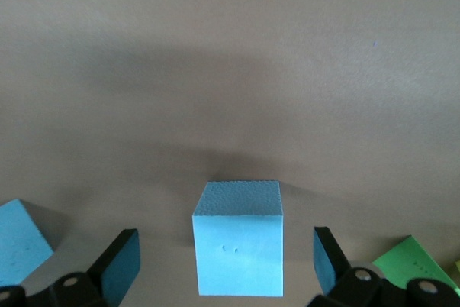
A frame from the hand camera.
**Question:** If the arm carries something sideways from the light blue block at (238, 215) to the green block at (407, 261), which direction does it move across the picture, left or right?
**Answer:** right

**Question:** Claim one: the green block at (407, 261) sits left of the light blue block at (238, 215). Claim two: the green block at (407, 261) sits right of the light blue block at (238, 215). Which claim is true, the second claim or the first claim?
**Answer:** the second claim

